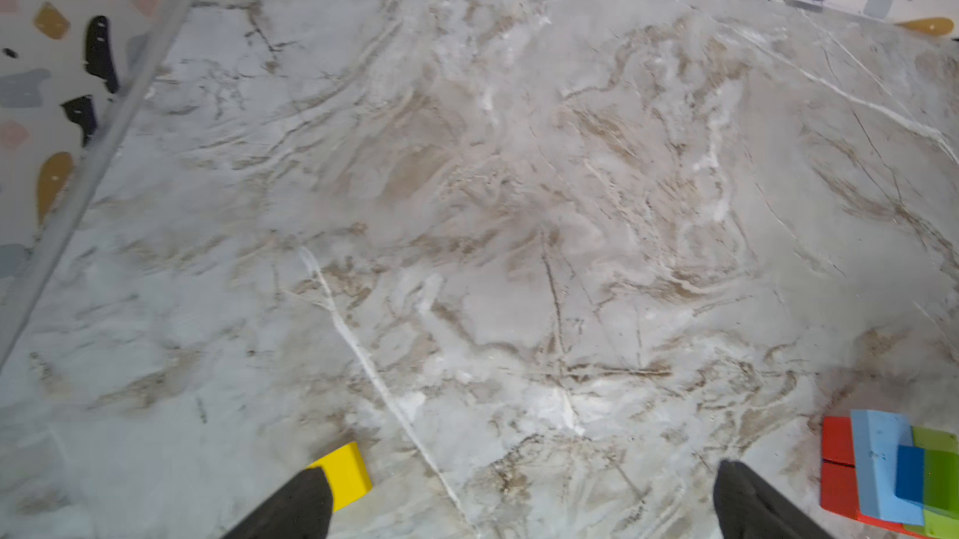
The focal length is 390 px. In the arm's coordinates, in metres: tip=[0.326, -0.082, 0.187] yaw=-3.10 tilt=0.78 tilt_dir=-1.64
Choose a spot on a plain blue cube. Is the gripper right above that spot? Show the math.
Plain blue cube: at (911, 457)
Spot straight below the gripper: (492, 435)
Error right in the image ≈ 0.254 m
Error up in the image ≈ -0.013 m
Image right, in the arm's axes = (cos(yaw), sin(yaw)) = (cos(-3.10), sin(-3.10)) = (-0.999, -0.042)
Image up, in the arm's axes = (-sin(yaw), cos(yaw)) = (0.042, -0.999)
Move = error right × image right + error up × image up = 0.254 × (-0.999, -0.042) + (-0.013) × (0.042, -0.999) = (-0.254, 0.002) m
Goal = tip + move = (0.326, -0.082) + (-0.254, 0.002) = (0.072, -0.080) m
Distance to move = √((-0.254)² + 0.002²) = 0.254 m
Lined up (within 0.02 m)? 0.254 ≥ 0.02, so no
